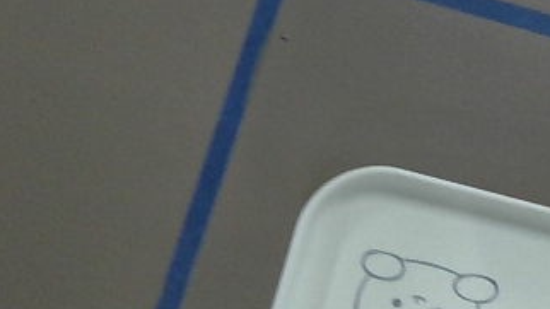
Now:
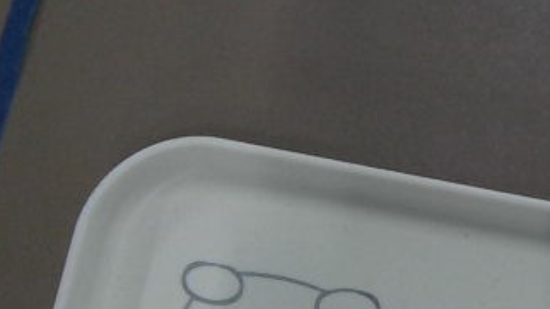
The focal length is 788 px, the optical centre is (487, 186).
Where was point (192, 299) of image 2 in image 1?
[368, 275]
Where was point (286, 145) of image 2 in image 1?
[435, 171]
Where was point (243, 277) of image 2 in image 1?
[404, 262]
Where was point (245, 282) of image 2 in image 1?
[405, 266]
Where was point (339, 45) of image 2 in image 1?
[474, 101]
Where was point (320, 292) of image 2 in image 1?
[457, 276]
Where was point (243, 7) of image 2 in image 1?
[407, 69]
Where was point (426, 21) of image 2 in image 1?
[536, 88]
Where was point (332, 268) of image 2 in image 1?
[465, 260]
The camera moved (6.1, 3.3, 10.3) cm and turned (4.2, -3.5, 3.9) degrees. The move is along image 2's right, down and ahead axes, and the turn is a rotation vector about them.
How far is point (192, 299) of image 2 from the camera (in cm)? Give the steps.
In image 1: (368, 275)
Lens distortion: small
With the camera's turn undone = (368, 275) rotated by (-4.2, 3.5, -3.9) degrees = (424, 340)
Parallax in x = 424 − 192 = 232 px
Pixels from centre = 424 − 487 = -63 px
Depth = (focal length × move right − pixels from centre × move ahead) ÷ parallax = (788 × 6.1 − (-63) × 10.3) ÷ 232 = (4806.8 − (-648.9)) ÷ 232 = 5455.7 ÷ 232 = 23.5 cm
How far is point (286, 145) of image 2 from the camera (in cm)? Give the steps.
In image 1: (435, 171)
Lens distortion: small
With the camera's turn undone = (435, 171) rotated by (-4.2, 3.5, -3.9) degrees = (484, 231)
Parallax in x = 484 − 286 = 198 px
Pixels from centre = 484 − 487 = -3 px
Depth = (focal length × move right − pixels from centre × move ahead) ÷ parallax = (788 × 6.1 − (-3) × 10.3) ÷ 198 = (4806.8 − (-30.9)) ÷ 198 = 4837.7 ÷ 198 = 24.4 cm
